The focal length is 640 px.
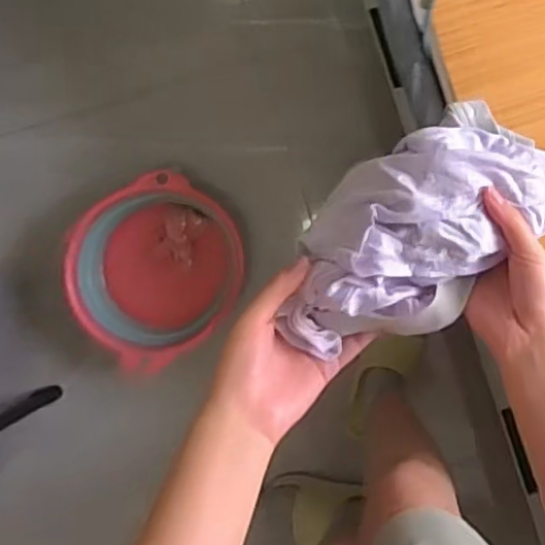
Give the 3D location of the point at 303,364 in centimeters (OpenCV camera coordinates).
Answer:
(2.6, 5.9, 47.2)

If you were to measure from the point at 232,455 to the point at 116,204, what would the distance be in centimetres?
77.3

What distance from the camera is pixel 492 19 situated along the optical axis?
0.65 meters

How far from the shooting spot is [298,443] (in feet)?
4.39

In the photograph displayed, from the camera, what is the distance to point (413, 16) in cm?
65.0

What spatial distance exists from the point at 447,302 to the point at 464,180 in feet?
0.28

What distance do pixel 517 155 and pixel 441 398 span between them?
75.2 cm

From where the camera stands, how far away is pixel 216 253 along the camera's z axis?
1183 millimetres

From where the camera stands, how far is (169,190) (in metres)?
1.10

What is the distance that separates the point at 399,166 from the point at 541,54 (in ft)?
1.16

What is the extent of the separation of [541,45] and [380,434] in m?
0.71

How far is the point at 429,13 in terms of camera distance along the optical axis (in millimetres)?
633

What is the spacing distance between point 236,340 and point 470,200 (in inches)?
6.90

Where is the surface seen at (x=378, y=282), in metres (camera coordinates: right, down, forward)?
(0.070, 0.006, 0.422)

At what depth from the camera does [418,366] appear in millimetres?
1126

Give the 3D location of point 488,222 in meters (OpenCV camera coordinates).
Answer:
(0.145, -0.032, 0.415)

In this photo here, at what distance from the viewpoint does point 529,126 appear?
0.67 m

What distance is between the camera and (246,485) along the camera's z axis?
1.441 feet
